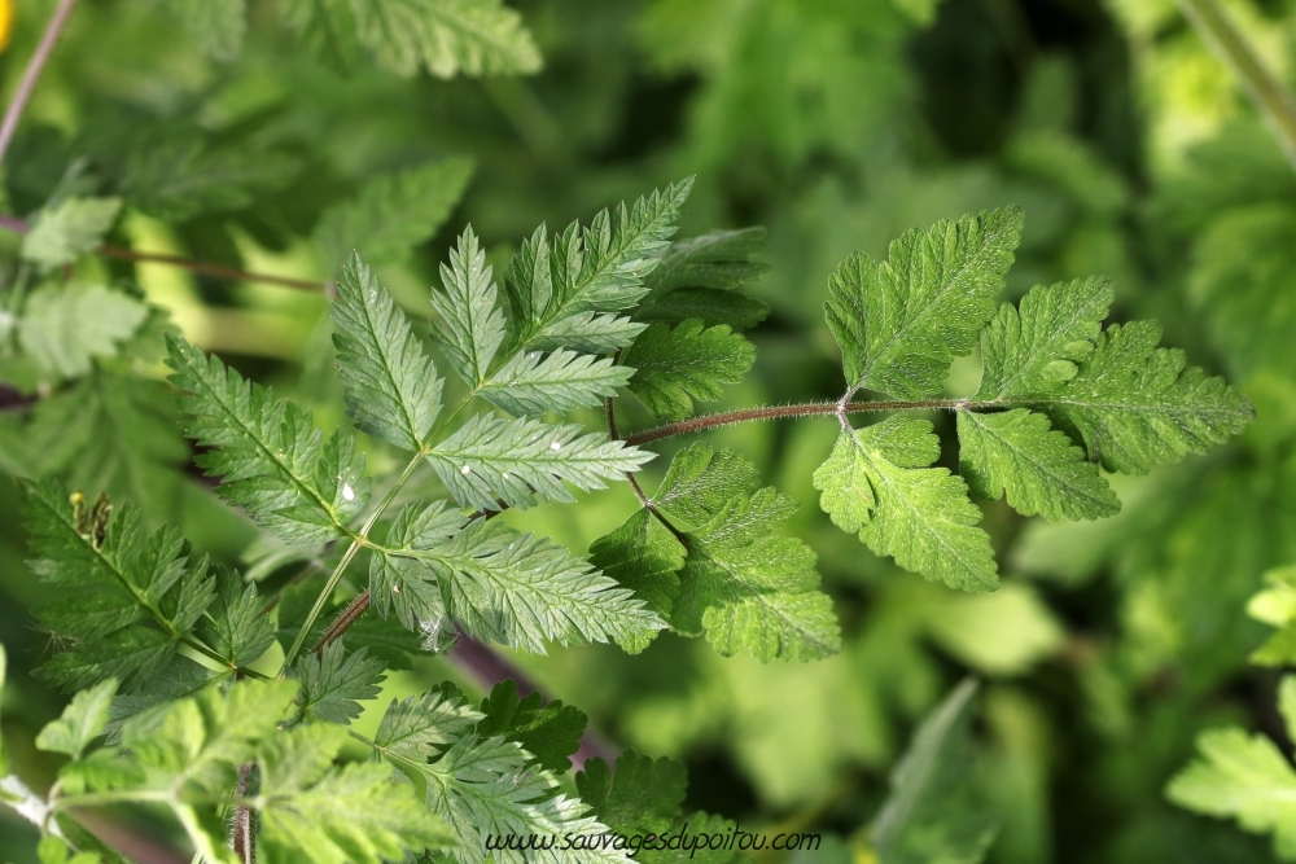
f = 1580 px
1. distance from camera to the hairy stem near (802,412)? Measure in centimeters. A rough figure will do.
~21 cm
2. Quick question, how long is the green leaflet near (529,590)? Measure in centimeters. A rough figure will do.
~4 cm
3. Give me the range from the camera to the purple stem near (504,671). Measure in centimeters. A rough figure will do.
~27 cm
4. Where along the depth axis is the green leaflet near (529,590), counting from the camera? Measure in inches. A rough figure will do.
~8 in
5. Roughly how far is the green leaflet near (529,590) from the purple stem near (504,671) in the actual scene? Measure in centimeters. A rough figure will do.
~7 cm
